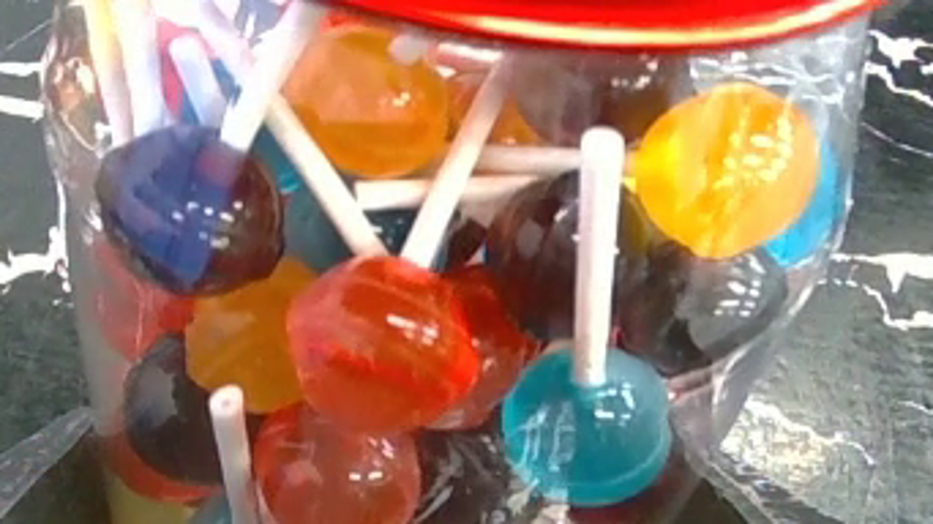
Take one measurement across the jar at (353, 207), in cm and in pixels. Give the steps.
Actual span ≈ 6.4 cm
Opposite edges: (66, 207), (847, 207)
Span in pixels = 847 - 66 = 781 px
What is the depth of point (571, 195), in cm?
7.4
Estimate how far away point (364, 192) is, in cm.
7.7
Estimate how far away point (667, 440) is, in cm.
9.3
